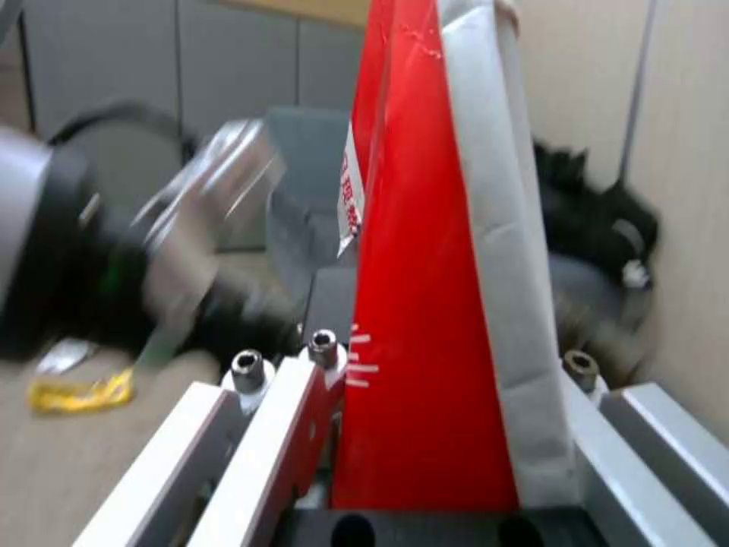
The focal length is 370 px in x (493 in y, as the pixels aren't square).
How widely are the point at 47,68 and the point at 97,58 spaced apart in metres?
0.17

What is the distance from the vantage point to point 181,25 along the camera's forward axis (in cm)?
154.1

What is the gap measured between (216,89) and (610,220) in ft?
5.30

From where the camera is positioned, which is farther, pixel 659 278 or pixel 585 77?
pixel 585 77

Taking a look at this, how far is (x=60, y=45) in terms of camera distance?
4.516ft

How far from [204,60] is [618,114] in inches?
62.36

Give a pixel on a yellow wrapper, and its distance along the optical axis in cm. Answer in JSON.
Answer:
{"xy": [79, 390], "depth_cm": 79.1}

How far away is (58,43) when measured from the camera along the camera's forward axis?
1371 millimetres

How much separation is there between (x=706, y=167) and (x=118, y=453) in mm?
1322

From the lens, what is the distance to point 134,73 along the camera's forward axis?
4.944ft

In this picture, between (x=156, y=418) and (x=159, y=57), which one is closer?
(x=156, y=418)

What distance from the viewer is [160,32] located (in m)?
1.51

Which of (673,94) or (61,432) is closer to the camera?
(61,432)

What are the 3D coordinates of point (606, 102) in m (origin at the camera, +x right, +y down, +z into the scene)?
(0.680, -0.375, 1.039)

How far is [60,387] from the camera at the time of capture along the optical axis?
2.618 feet

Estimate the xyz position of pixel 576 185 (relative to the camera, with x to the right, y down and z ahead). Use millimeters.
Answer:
(537, -177, 940)

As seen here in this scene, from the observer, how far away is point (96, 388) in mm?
799

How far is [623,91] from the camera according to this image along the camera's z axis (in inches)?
39.27
